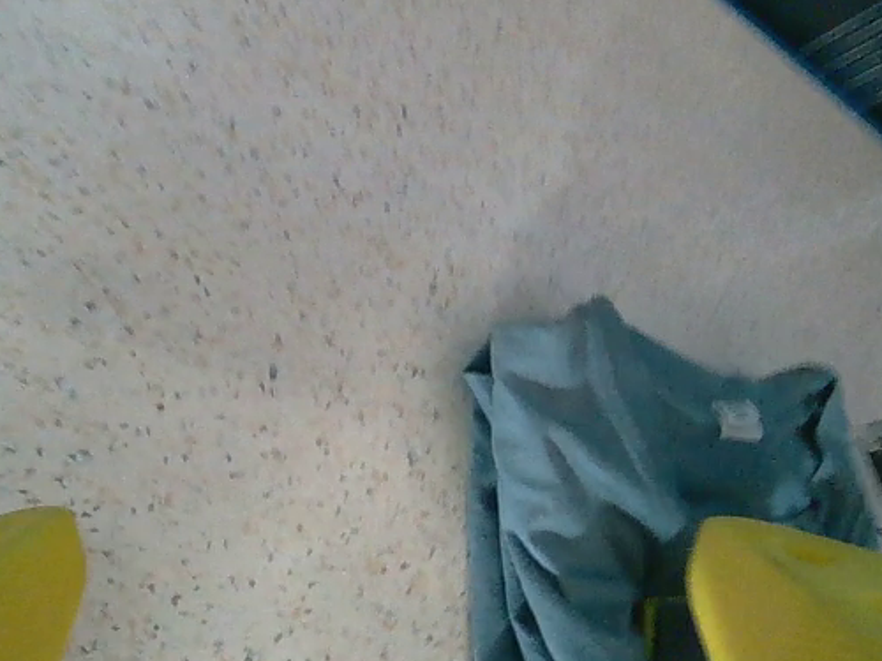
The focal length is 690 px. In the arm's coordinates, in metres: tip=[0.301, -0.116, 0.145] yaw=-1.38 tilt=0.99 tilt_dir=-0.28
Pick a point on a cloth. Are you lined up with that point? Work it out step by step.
Cloth: pixel (605, 453)
Going straight down, the gripper lands at: (120, 555)
Gap right in the image ≈ 0.157 m
Gap up in the image ≈ 0.038 m
Image right, in the arm's axes = (cos(yaw), sin(yaw)) = (cos(-1.38), sin(-1.38)) = (0.190, -0.982)
Image up, in the arm's axes = (-sin(yaw), cos(yaw)) = (0.982, 0.190)
Move = gap right * image right + gap up * image up = 0.157 * (0.190, -0.982) + 0.038 * (0.982, 0.190) = (0.067, -0.147) m
Goal = tip + move = (0.301, -0.116) + (0.067, -0.147) = (0.368, -0.263) m
Length of the move = sqrt(0.067^2 + (-0.147)^2) = 0.162 m
Lined up (within 0.02 m)? 0.162 >= 0.02, so no
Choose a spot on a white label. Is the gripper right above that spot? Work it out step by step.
White label: pixel (738, 415)
Going straight down, the gripper lands at: (120, 555)
Gap right in the image ≈ 0.257 m
Gap up in the image ≈ 0.064 m
Image right, in the arm's axes = (cos(yaw), sin(yaw)) = (cos(-1.38), sin(-1.38)) = (0.190, -0.982)
Image up, in the arm's axes = (-sin(yaw), cos(yaw)) = (0.982, 0.190)
Move = gap right * image right + gap up * image up = 0.257 * (0.190, -0.982) + 0.064 * (0.982, 0.190) = (0.112, -0.240) m
Goal = tip + move = (0.301, -0.116) + (0.112, -0.240) = (0.413, -0.356) m
Length of the move = sqrt(0.112^2 + (-0.240)^2) = 0.265 m
Lined up (within 0.02 m)? 0.265 >= 0.02, so no
